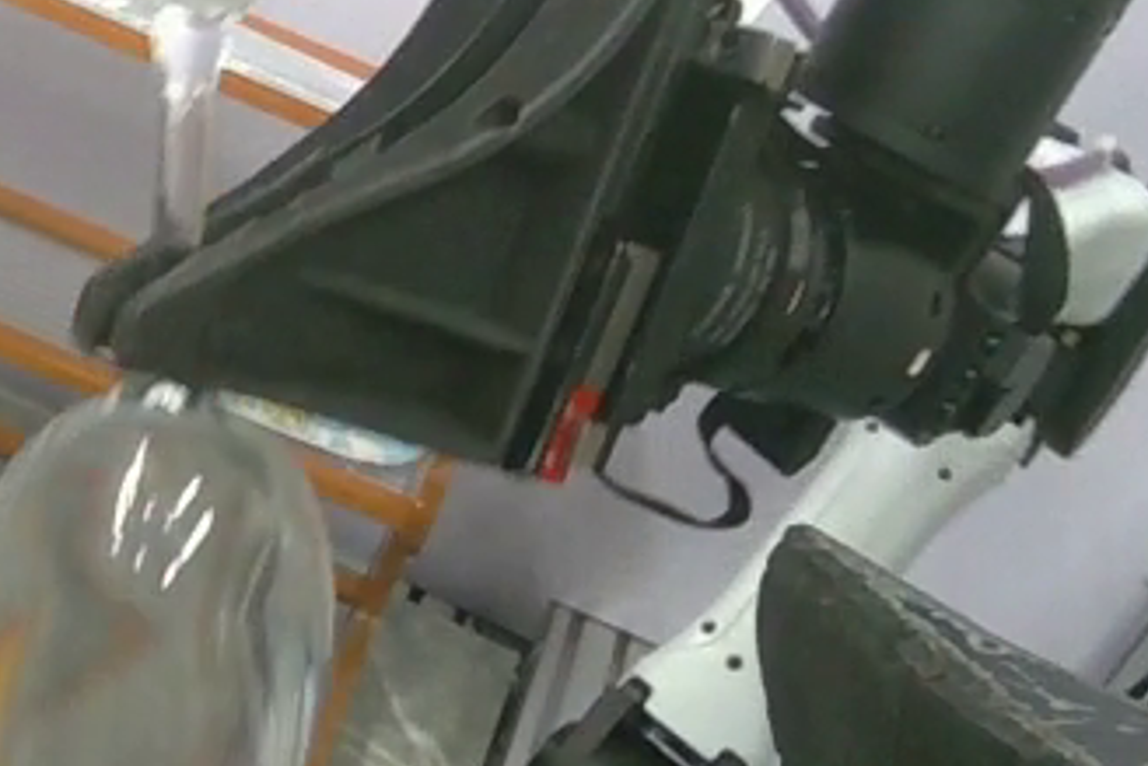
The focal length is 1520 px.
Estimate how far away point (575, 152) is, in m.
0.277
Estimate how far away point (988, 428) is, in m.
0.393
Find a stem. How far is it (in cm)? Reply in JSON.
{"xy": [187, 33], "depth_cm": 24.4}
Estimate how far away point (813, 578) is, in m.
0.131
